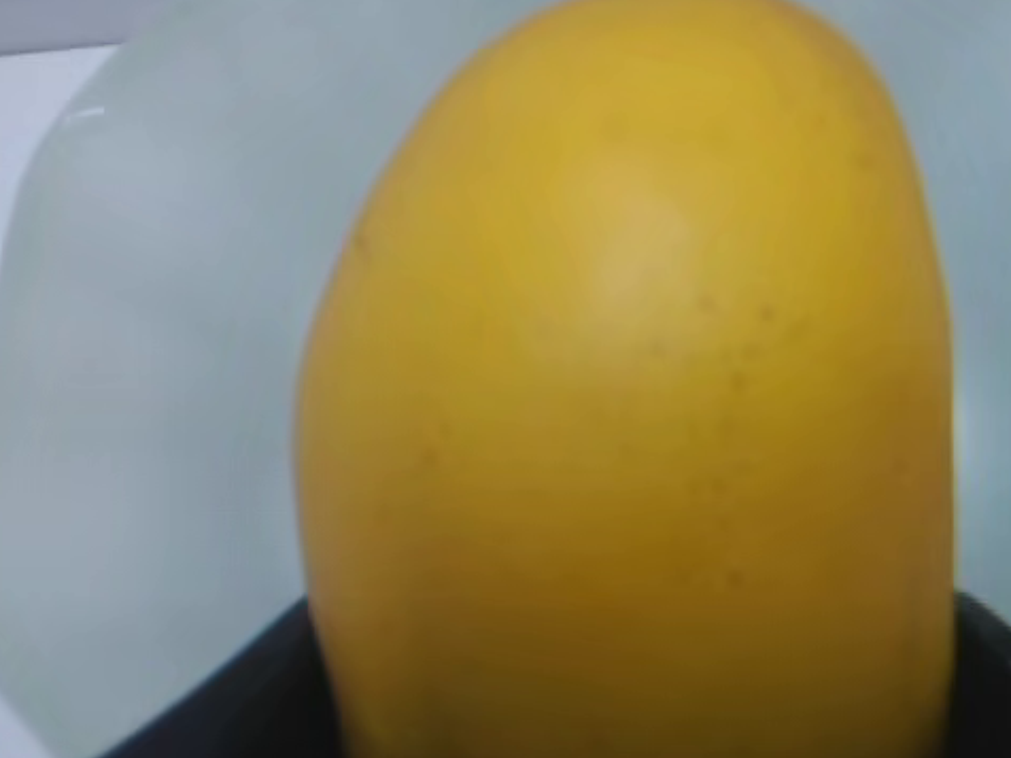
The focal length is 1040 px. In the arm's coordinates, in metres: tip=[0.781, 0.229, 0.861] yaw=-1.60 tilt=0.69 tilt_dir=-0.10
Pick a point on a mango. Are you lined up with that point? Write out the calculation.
Mango: pixel (623, 466)
Going straight down, the gripper lands at: (642, 670)
Error right in the image ~ -0.004 m
Error up in the image ~ 0.012 m
Image right, in the arm's axes = (cos(yaw), sin(yaw)) = (cos(-1.60), sin(-1.60)) = (-0.029, -1.000)
Image up, in the arm's axes = (-sin(yaw), cos(yaw)) = (1.000, -0.029)
Move = error right * image right + error up * image up = -0.004 * (-0.029, -1.000) + 0.012 * (1.000, -0.029) = (0.012, 0.004) m
New position = tip + move = (0.781, 0.229) + (0.012, 0.004) = (0.793, 0.233) m
Distance to move = sqrt(0.012**2 + 0.004**2) = 0.013 m
Lined up (within 0.02 m)? 0.013 < 0.02, so yes
